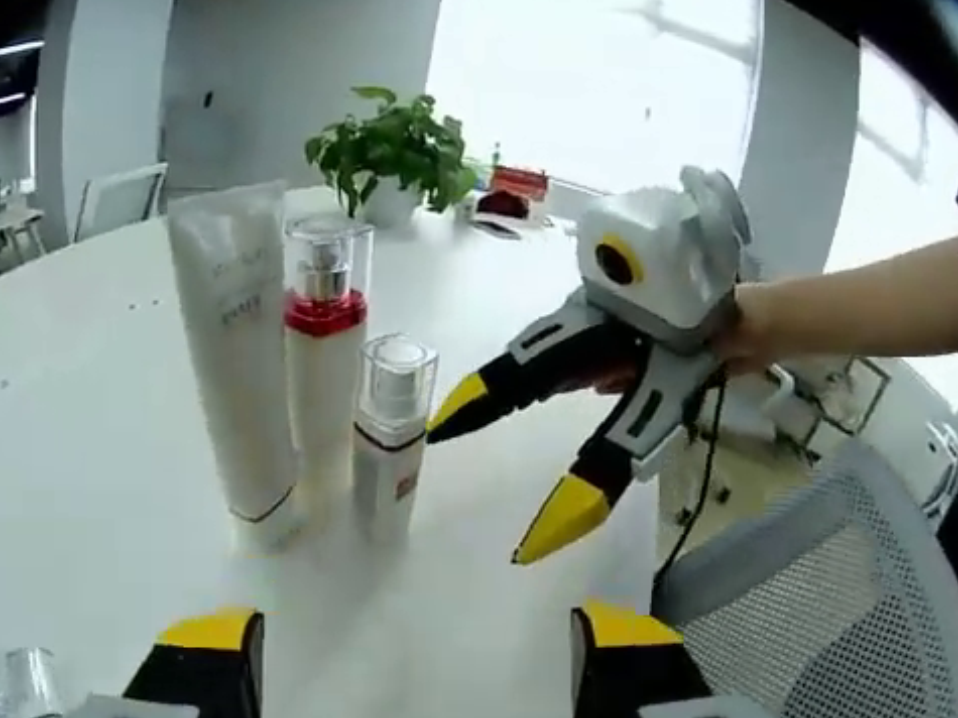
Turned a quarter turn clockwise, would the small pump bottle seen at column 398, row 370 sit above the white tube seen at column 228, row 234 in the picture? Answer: no
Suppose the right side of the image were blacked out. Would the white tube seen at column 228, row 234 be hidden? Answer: no
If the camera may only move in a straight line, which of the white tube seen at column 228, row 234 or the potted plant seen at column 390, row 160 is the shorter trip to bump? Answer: the white tube
